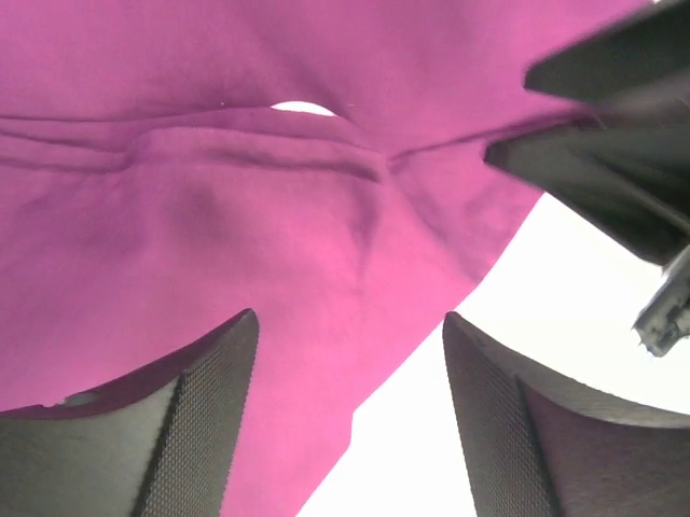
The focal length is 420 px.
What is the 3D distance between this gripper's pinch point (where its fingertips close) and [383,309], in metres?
0.098

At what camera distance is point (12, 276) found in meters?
0.209

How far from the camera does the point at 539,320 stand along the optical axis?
14.60 inches

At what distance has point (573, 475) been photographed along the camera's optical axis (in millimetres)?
61

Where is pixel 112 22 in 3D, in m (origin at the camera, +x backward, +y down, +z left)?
(-0.192, -0.111, 0.111)

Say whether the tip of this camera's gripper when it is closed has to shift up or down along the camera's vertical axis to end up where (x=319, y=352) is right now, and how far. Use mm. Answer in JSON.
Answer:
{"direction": "down", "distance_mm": 31}

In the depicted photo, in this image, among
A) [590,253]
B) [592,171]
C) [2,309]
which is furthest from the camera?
[590,253]

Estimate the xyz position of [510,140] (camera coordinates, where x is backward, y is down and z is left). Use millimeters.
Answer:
(-163, -47, -61)

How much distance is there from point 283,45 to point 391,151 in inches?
3.48

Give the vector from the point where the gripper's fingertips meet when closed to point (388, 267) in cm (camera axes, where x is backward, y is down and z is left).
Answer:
(-8.8, -1.7, -2.2)

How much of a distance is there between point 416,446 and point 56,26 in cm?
37.0

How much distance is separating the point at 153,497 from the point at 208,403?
1.08 inches

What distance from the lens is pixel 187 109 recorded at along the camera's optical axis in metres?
0.215

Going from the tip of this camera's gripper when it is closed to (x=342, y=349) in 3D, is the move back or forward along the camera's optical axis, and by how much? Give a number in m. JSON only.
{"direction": "forward", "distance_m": 0.093}

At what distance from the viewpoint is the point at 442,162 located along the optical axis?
0.282m

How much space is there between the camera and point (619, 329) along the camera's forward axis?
421 mm

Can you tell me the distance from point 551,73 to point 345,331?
164 mm

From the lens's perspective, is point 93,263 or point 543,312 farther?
point 543,312

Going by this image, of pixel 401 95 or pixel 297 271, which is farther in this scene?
pixel 401 95

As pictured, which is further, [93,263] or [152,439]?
[93,263]

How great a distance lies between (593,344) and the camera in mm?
413

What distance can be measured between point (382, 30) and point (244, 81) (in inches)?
3.36

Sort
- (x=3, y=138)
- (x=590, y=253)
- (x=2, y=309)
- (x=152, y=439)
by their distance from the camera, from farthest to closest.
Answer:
(x=590, y=253)
(x=2, y=309)
(x=3, y=138)
(x=152, y=439)

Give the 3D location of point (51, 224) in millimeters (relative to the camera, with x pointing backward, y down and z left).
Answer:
(-208, -19, 151)

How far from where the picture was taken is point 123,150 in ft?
0.688

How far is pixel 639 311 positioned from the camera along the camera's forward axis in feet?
1.393

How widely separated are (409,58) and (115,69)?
15.9cm
